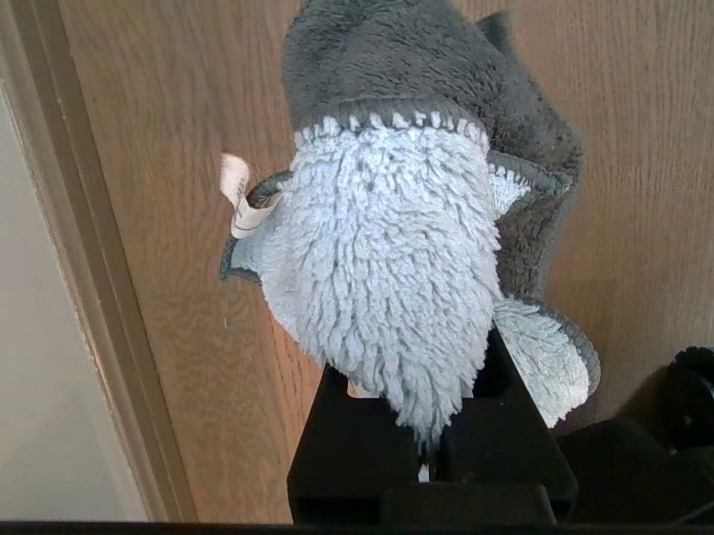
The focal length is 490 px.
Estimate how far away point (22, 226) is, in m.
0.369
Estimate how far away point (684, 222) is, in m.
0.462
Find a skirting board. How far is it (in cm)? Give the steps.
Pixel: (88, 297)
Endpoints: (61, 267), (123, 247)
Span in pixels = sqrt((123 - 61)**2 + (267 - 247)**2) = 65 px
Actual span ~ 5.8 cm
Distance from the camera = focal length * actual span / span in pixels = 490 * 5.8 / 65 = 43.7 cm
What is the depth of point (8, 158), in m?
0.355
